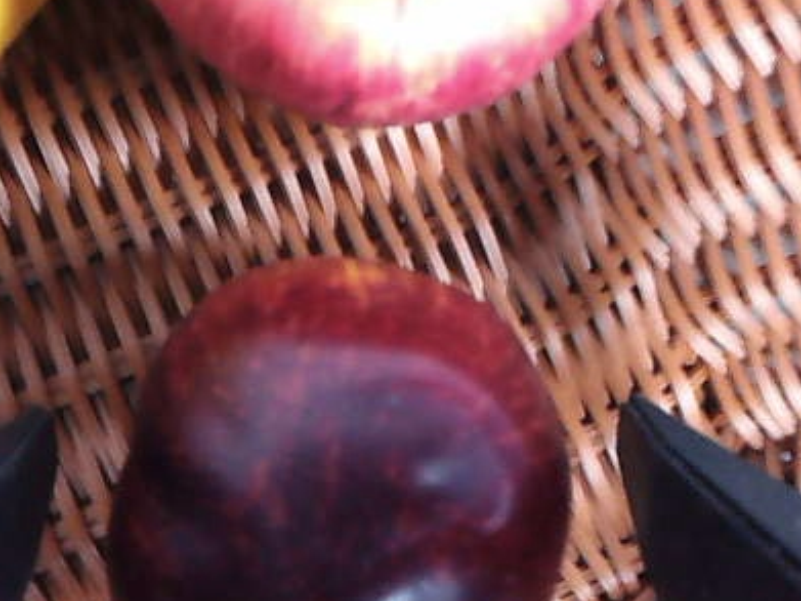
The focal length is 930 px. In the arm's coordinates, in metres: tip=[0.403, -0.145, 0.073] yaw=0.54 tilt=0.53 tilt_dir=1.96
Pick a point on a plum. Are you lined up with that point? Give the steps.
Plum: at (341, 481)
Spot straight below the gripper: (348, 428)
Gap right in the picture ≈ -0.003 m
Gap up in the picture ≈ -0.004 m
Picture right, in the arm's axes = (cos(yaw), sin(yaw)) = (cos(0.54), sin(0.54)) = (0.858, 0.514)
Picture up, in the arm's axes = (-sin(yaw), cos(yaw)) = (-0.514, 0.858)
Move = gap right × picture right + gap up × picture up = -0.003 × (0.858, 0.514) + (-0.004) × (-0.514, 0.858) = (-0.001, -0.005) m
Target = tip + move = (0.403, -0.145) + (-0.001, -0.005) = (0.402, -0.150) m
Distance to move = √((-0.001)² + (-0.005)²) = 0.005 m
Lined up (within 0.02 m)? 0.005 < 0.02, so yes
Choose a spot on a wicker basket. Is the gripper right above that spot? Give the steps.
Wicker basket: at (736, 183)
Spot straight below the gripper: (348, 428)
Gap right in the picture ≈ 0.063 m
Gap up in the picture ≈ 0.036 m
Picture right, in the arm's axes = (cos(yaw), sin(yaw)) = (cos(0.54), sin(0.54)) = (0.858, 0.514)
Picture up, in the arm's axes = (-sin(yaw), cos(yaw)) = (-0.514, 0.858)
Move = gap right × picture right + gap up × picture up = 0.063 × (0.858, 0.514) + 0.036 × (-0.514, 0.858) = (0.036, 0.063) m
Target = tip + move = (0.403, -0.145) + (0.036, 0.063) = (0.439, -0.082) m
Distance to move = √(0.036² + 0.063²) = 0.073 m
Lined up (within 0.02 m)? 0.073 ≥ 0.02, so no
